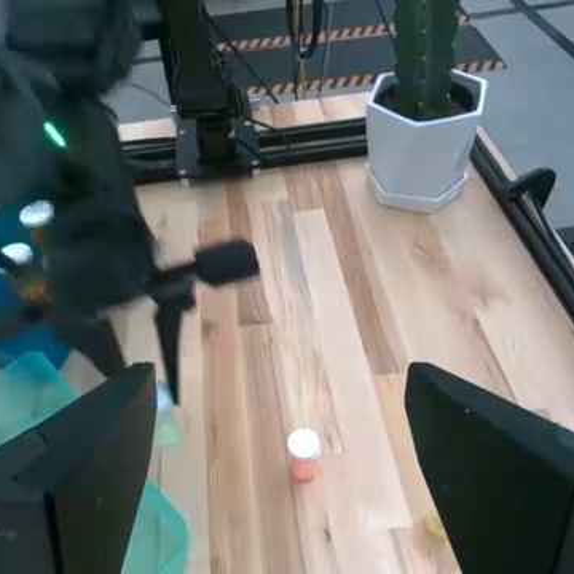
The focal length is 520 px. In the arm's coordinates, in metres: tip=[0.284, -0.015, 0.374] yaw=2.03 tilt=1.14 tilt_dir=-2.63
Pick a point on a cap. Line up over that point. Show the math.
Cap: at (305, 440)
Where the gripper would land: below the picture
Gap right in the picture: about 0.020 m
Gap up in the picture: about 0.152 m
Picture right, in the arm's axes = (cos(yaw), sin(yaw)) = (cos(2.03), sin(2.03)) = (-0.443, 0.896)
Picture up, in the arm's axes = (-sin(yaw), cos(yaw)) = (-0.896, -0.443)
Move = gap right * picture right + gap up * picture up = 0.020 * (-0.443, 0.896) + 0.152 * (-0.896, -0.443) = (-0.145, -0.049) m
New position = tip + move = (0.284, -0.015) + (-0.145, -0.049) = (0.139, -0.064) m
Length of the move = sqrt((-0.145)^2 + (-0.049)^2) = 0.153 m
Lined up before the move (within 0.02 m)? 0.153 >= 0.02, so no
